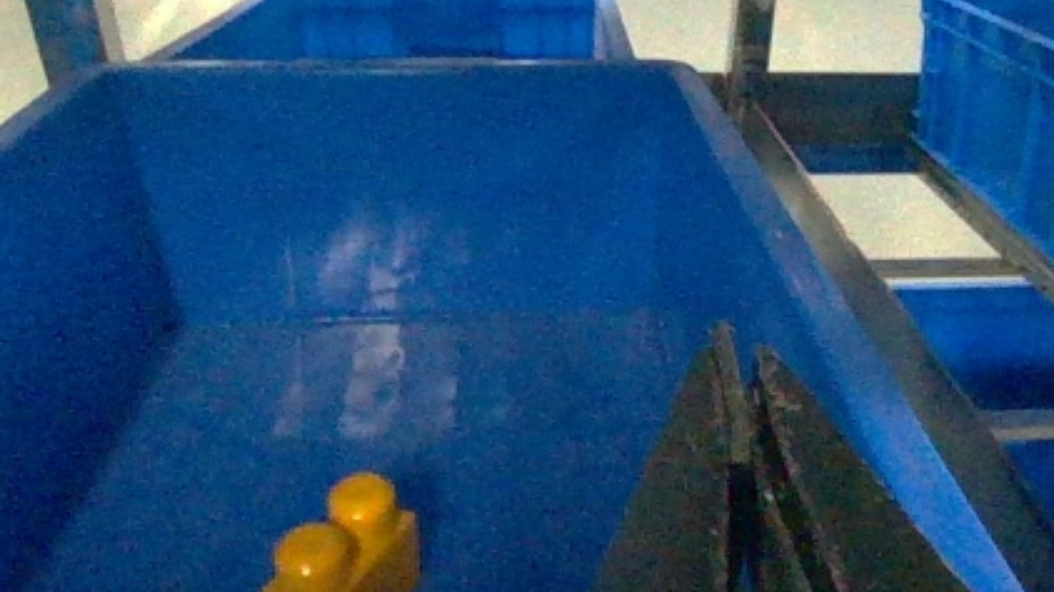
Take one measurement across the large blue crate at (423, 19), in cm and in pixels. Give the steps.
True span ≈ 33.4 cm
Opposite edges: (213, 19), (620, 19)
Apparent span = 620 - 213 = 407 px
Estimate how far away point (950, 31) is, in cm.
99.2
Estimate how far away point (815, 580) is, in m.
0.072
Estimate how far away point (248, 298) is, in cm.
63.0
